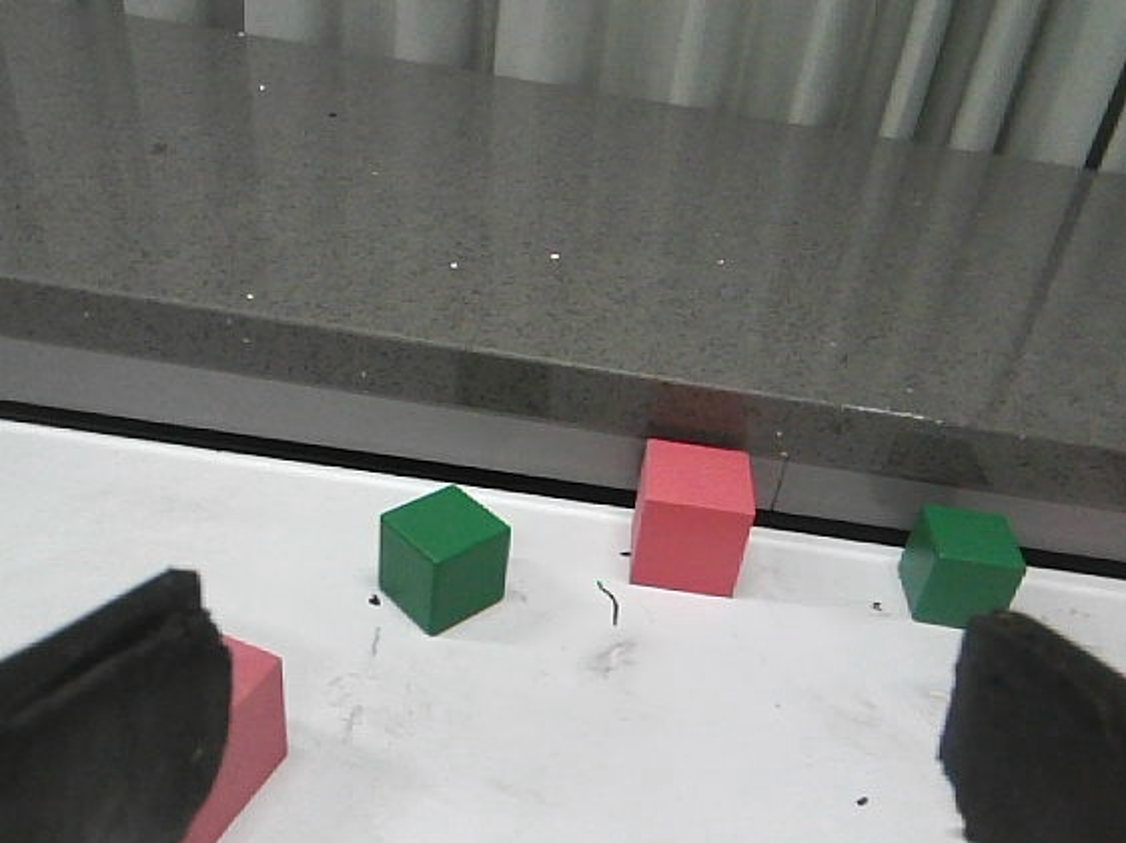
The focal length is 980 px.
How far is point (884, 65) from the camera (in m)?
1.08
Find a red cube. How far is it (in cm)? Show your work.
Position in the image: (251, 731)
Edge pixels: (223, 835), (263, 649)
Span in pixels = sqrt((263 - 223)^2 + (835 - 649)^2) = 190 px
Real span ≈ 7.3 cm
Distance from the camera = focal length * real span / span in pixels = 980 * 7.3 / 190 = 37.7 cm
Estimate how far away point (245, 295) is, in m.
0.56
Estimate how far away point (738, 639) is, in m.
0.52
